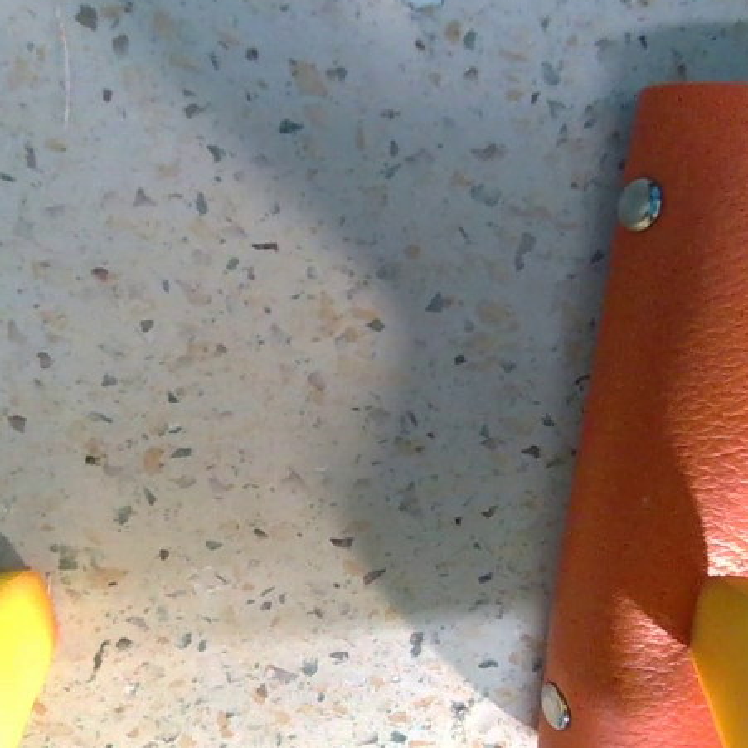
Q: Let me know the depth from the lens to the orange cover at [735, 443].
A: 0.08 meters
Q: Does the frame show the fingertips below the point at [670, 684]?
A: No
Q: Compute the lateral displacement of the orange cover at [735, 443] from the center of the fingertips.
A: Right 0.05 meters
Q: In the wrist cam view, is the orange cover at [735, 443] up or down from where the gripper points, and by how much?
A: Up 0.03 meters
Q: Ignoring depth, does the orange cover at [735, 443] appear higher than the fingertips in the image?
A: Yes
